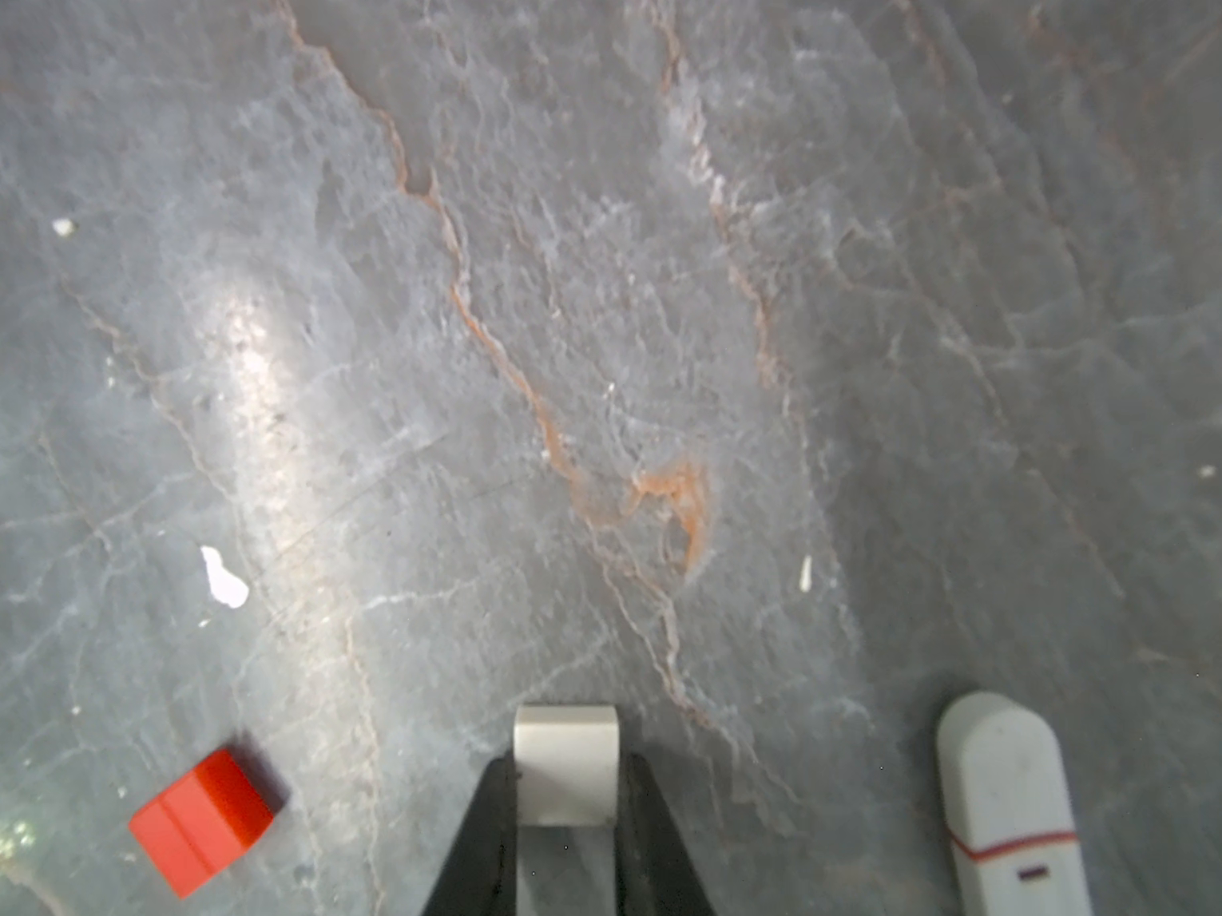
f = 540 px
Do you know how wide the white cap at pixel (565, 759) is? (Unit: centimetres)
Roughly 1.8 cm
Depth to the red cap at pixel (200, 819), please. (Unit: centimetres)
Roughly 9.1 cm
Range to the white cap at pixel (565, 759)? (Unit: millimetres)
Roughly 91 mm
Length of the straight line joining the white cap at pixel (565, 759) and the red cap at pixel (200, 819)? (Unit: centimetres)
Roughly 6.3 cm
